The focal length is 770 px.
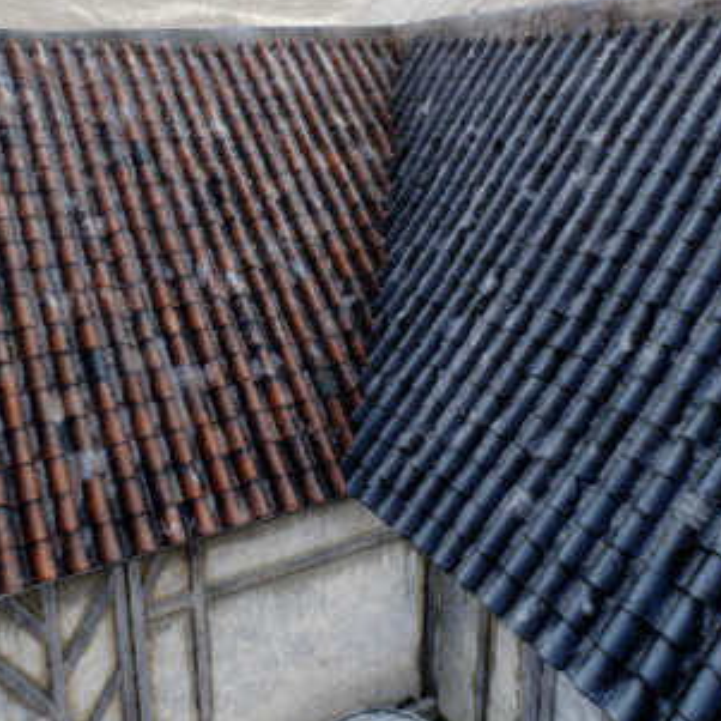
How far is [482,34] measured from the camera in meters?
6.57

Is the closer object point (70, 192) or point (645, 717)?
point (645, 717)

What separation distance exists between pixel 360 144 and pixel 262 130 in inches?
36.1

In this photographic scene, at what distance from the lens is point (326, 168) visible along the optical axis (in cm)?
645

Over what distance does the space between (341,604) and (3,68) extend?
483cm

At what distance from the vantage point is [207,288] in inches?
212

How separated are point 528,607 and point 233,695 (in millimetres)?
2401

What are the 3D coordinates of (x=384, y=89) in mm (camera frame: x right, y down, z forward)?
(213, -2618, 7191)

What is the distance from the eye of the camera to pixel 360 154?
6.69 meters

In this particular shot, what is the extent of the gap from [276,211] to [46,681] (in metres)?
3.57

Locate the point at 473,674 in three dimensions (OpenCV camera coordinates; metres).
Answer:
(0.76, 2.21, 6.00)

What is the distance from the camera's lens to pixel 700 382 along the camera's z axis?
396 centimetres

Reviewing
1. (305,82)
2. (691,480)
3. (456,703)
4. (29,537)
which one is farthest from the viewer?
(305,82)

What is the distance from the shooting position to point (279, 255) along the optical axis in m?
5.84

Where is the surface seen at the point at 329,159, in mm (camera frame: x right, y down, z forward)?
(-285, -1756, 6478)

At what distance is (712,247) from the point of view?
13.8 feet

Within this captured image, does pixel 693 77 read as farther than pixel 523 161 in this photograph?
No

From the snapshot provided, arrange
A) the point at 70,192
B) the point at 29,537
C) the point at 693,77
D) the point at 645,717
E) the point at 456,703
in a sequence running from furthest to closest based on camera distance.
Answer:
the point at 456,703, the point at 70,192, the point at 693,77, the point at 29,537, the point at 645,717

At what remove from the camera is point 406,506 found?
15.7ft

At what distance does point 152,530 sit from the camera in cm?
452

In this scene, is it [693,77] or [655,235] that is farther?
[693,77]

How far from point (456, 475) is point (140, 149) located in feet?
11.1

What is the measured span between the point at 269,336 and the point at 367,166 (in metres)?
2.07
